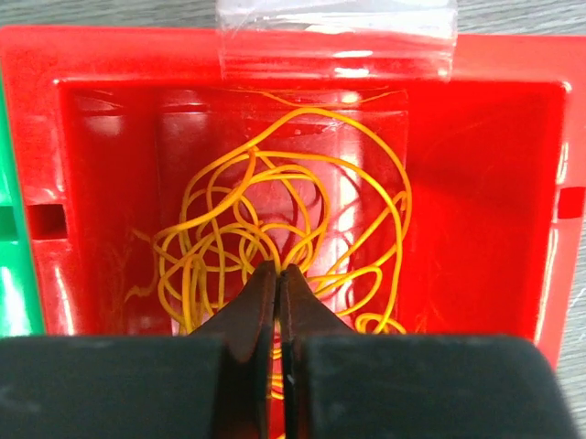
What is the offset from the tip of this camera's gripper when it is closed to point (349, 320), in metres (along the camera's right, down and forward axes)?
(0.030, 0.023, 0.021)

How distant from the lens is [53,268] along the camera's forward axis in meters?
0.078

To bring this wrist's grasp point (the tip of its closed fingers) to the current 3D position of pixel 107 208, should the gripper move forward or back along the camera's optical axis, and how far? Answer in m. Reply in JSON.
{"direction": "back", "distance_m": 0.054}

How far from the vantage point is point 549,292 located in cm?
9.8

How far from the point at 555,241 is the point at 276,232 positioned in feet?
0.306

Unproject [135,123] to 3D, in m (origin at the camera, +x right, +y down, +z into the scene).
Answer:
(-0.048, -0.029, 0.119)

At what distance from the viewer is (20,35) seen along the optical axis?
0.223ft

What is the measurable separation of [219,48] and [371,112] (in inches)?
3.61

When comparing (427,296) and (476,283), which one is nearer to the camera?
(476,283)

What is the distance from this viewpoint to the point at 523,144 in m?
0.098

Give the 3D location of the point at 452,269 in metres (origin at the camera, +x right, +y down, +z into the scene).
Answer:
(0.053, 0.017, 0.132)

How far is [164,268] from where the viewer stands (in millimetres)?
147

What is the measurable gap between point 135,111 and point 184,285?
0.208 feet

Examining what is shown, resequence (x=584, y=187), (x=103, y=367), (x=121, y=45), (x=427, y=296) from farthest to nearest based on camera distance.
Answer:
(x=427, y=296), (x=584, y=187), (x=121, y=45), (x=103, y=367)

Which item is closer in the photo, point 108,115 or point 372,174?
point 108,115

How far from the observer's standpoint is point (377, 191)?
0.160m

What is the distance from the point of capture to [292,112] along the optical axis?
148mm

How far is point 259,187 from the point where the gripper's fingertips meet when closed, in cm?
3.3

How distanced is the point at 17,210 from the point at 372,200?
12.2 centimetres

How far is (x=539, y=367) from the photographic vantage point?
0.033m

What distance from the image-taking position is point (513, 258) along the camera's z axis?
105 millimetres

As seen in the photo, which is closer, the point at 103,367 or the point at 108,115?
the point at 103,367

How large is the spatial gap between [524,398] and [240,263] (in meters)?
0.130

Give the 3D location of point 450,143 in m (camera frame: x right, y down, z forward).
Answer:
(0.051, -0.025, 0.129)

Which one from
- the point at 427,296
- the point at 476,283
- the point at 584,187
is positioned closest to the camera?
the point at 584,187

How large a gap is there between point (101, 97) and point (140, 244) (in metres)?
0.051

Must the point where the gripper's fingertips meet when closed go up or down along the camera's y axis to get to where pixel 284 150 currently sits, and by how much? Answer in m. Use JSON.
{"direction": "up", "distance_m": 0.046}
